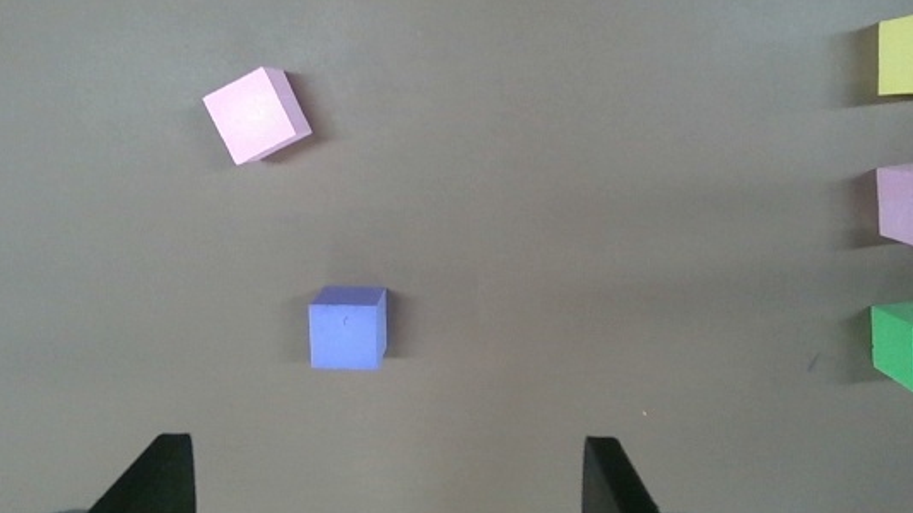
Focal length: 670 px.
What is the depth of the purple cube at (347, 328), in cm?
62.2
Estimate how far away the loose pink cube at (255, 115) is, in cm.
58.3
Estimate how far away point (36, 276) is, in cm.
65.8
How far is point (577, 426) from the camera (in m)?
0.644
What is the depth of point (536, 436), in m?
0.649
